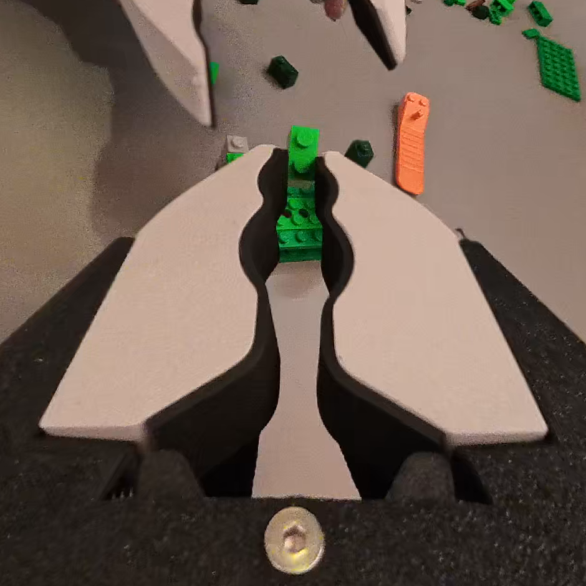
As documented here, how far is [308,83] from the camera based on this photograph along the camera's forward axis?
0.898 feet

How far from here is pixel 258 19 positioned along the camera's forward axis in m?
0.28

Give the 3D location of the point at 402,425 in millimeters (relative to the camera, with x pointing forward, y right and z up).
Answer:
(69, 14, -16)

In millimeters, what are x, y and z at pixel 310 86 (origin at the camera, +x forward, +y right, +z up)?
(272, 10, 122)

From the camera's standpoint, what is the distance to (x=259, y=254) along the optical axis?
0.10 metres

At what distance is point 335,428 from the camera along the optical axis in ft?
0.27

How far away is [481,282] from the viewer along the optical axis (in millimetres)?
86

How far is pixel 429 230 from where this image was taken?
3.77 inches

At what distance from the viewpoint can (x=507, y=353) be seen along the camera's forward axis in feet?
0.25

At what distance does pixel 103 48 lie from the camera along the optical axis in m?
0.24

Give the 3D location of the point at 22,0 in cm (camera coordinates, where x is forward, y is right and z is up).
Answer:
(23.2, -13.8, 15.1)

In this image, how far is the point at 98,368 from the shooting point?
0.07 meters

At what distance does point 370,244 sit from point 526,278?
0.673 ft
